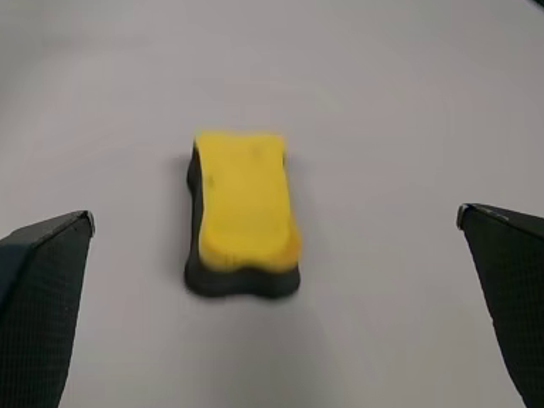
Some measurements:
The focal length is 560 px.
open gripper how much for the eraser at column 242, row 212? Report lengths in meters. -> 0.035
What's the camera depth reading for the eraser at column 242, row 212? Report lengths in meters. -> 0.194
